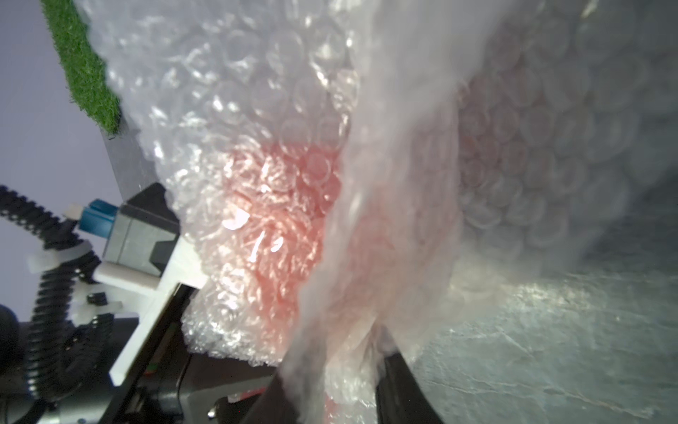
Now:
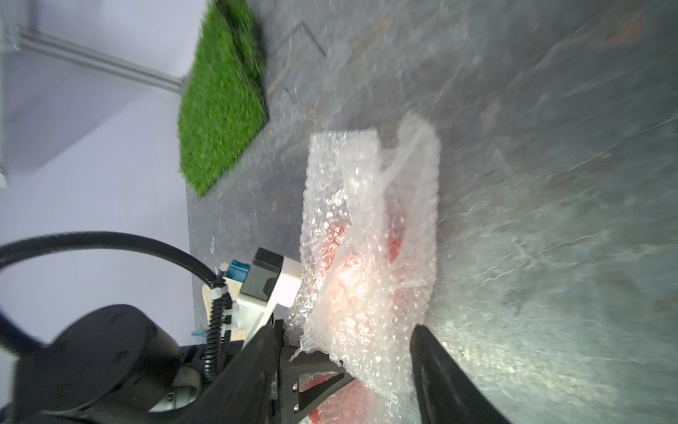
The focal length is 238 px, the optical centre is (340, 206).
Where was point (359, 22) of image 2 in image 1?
out of view
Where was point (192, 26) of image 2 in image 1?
out of view
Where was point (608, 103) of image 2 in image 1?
out of view
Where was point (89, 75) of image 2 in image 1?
out of view
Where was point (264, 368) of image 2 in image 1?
on the gripper
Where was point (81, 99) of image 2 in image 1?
out of view
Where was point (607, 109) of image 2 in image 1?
out of view
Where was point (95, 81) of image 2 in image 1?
out of view
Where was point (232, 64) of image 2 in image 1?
out of view
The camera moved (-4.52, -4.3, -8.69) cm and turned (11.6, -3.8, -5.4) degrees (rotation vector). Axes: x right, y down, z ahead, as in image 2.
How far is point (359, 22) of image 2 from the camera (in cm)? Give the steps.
Match in image 1: out of view, so can't triangulate
Estimated depth ≈ 26.9 cm
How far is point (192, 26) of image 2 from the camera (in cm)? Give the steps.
Match in image 1: out of view, so can't triangulate
Estimated depth ≈ 52.9 cm
